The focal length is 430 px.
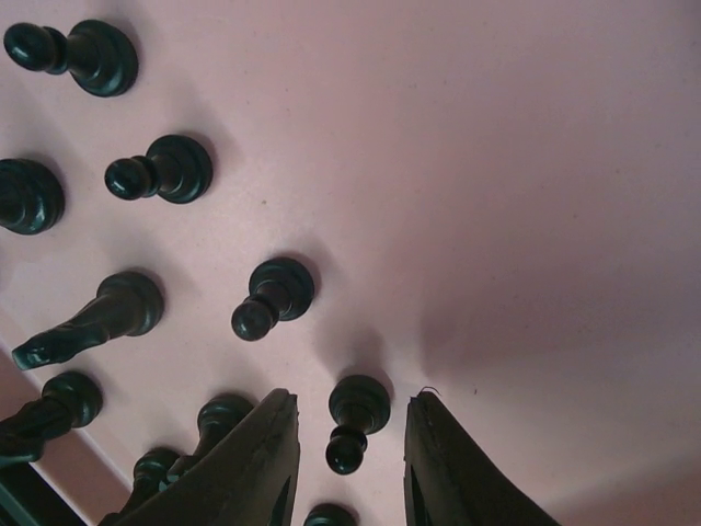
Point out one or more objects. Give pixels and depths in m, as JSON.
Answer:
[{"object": "black pawn", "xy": [356, 422], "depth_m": 0.100}]

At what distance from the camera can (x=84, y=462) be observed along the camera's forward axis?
0.14 metres

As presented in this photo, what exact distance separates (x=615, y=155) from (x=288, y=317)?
7.6 cm

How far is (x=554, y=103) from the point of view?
8.2 cm

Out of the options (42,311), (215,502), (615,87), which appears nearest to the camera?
(215,502)

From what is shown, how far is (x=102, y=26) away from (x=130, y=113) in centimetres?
1.8

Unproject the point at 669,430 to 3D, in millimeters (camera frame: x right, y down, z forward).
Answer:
(72, 38, 96)

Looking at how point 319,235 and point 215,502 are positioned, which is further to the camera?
point 319,235

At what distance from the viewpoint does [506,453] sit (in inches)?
4.20

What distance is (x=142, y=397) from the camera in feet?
0.42

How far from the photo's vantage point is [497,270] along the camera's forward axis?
9.4cm

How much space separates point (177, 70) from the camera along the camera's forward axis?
0.10 metres

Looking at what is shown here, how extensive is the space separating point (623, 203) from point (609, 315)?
0.02 metres

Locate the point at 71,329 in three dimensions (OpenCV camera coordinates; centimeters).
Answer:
(-6.2, 1.5, 9.4)

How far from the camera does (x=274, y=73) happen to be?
91 mm

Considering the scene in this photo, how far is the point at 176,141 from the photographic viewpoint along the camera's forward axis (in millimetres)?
96

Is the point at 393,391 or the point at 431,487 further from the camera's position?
the point at 393,391

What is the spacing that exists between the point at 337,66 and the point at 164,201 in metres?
0.05
